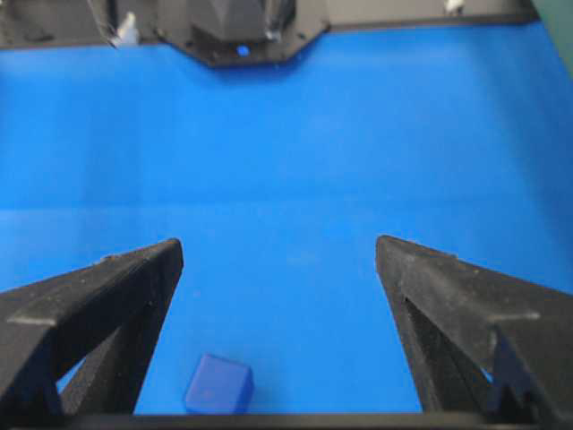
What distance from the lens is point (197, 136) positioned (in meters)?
0.60

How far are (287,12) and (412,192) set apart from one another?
26.9cm

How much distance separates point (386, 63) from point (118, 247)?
1.163 ft

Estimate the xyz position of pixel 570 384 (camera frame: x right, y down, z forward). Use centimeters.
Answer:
(3.9, 2.2, 7.8)

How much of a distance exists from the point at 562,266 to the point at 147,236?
1.223 ft

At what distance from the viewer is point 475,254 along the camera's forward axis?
20.55 inches

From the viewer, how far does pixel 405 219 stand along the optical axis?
0.54 meters

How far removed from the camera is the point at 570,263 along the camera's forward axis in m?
0.52

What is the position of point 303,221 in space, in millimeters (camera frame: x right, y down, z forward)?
(19, -1, 540)

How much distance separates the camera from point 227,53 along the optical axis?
0.64 m

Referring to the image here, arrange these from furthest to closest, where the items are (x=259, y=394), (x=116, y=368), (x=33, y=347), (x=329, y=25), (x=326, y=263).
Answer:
(x=329, y=25) → (x=326, y=263) → (x=259, y=394) → (x=116, y=368) → (x=33, y=347)

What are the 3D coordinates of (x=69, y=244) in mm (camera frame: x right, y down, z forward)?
(-192, 19, 524)

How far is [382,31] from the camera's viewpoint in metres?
0.68

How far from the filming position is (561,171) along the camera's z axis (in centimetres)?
57.1

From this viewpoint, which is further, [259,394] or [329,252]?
[329,252]

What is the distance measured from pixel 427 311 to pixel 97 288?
6.7 centimetres

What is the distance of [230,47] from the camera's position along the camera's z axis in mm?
647

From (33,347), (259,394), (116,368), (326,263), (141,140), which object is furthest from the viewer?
(141,140)

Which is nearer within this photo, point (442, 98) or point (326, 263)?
point (326, 263)

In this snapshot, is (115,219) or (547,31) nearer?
(115,219)

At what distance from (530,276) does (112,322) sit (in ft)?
1.54

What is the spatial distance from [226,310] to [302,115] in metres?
0.23

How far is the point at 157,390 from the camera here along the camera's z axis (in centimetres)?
44.9
